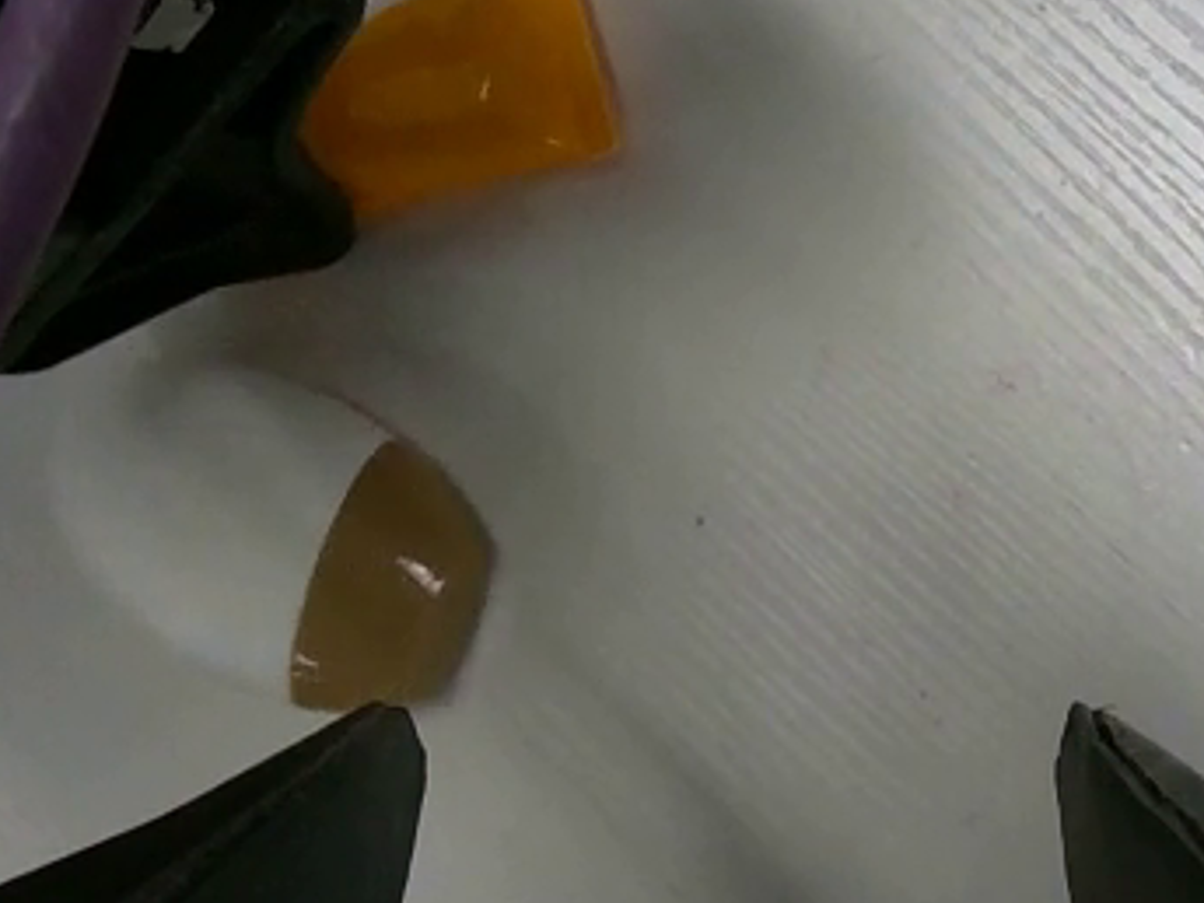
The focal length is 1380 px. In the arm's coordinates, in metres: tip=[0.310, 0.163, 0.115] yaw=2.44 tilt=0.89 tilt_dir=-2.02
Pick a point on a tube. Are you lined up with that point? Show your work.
Tube: at (474, 78)
Where the gripper would land if lowered straight down: (922, 663)
Gap right in the image ≈ -0.084 m
Gap up in the image ≈ 0.107 m
Image right, in the arm's axes = (cos(yaw), sin(yaw)) = (cos(2.44), sin(2.44)) = (-0.764, 0.645)
Image up, in the arm's axes = (-sin(yaw), cos(yaw)) = (-0.645, -0.764)
Move = gap right · image right + gap up · image up = -0.084 · (-0.764, 0.645) + 0.107 · (-0.645, -0.764) = (-0.005, -0.136) m
New position = tip + move = (0.310, 0.163) + (-0.005, -0.136) = (0.305, 0.027) m
Distance to move = √((-0.005)² + (-0.136)²) = 0.136 m
Lined up (within 0.02 m)? 0.136 ≥ 0.02, so no
